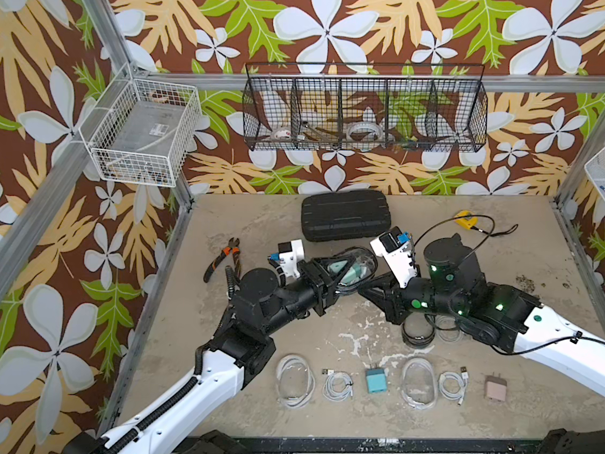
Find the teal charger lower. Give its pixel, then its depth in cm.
(376, 379), 86.4 cm
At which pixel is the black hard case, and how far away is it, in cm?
(325, 216), 111.7 cm
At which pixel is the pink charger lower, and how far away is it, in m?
(496, 386), 0.855 m
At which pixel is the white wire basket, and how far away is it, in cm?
(144, 132), 87.0 cm
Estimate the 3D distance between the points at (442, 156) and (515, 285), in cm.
41.8
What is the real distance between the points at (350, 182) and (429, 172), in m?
0.246
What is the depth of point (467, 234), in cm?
115.2
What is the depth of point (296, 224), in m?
1.163
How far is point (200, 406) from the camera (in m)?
0.501
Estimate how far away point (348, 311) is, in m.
0.986
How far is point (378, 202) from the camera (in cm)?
115.2
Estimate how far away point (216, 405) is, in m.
0.537
